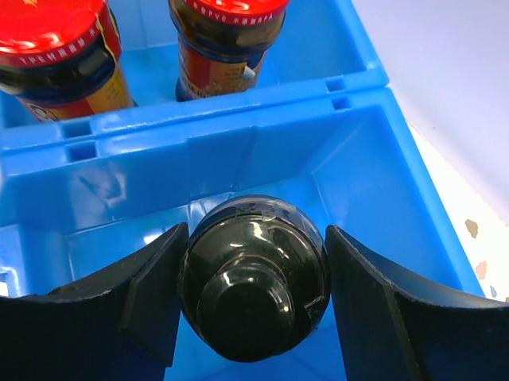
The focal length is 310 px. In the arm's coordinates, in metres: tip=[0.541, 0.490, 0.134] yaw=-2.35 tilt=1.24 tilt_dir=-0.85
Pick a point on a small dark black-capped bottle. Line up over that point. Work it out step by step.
Small dark black-capped bottle: pixel (254, 274)
Going straight down, the gripper lands at: (257, 232)
Offset right in the picture ~ -0.011 m
Offset up in the picture ~ -0.025 m
Picture right, in the arm's axes = (cos(yaw), sin(yaw)) = (cos(-2.35), sin(-2.35)) = (-0.703, -0.711)
Picture up, in the arm's axes = (-sin(yaw), cos(yaw)) = (0.711, -0.703)
Move = offset right * picture right + offset up * picture up = -0.011 * (-0.703, -0.711) + (-0.025) * (0.711, -0.703) = (-0.010, 0.025) m
New position = tip + move = (0.541, 0.490) + (-0.010, 0.025) = (0.531, 0.515) m
Length of the move = sqrt((-0.010)**2 + 0.025**2) = 0.027 m
Already lined up (within 0.02 m)? 0.027 >= 0.02, so no
